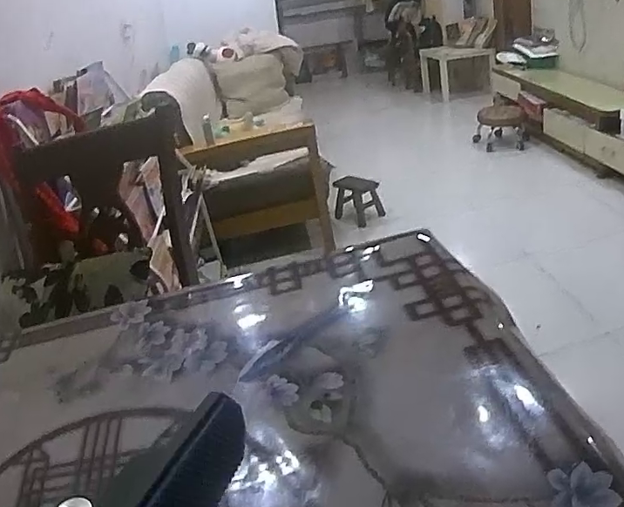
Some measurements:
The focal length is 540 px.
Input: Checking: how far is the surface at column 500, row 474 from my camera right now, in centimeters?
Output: Around 38.8 cm.
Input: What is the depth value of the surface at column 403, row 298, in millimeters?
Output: Somewhere near 641 mm.
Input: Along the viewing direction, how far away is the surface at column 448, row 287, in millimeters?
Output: About 641 mm.
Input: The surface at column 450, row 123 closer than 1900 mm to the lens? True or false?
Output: false
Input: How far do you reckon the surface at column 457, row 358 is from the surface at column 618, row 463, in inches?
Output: I get 7.9 in.
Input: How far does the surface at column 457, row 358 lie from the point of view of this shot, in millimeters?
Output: Roughly 524 mm.
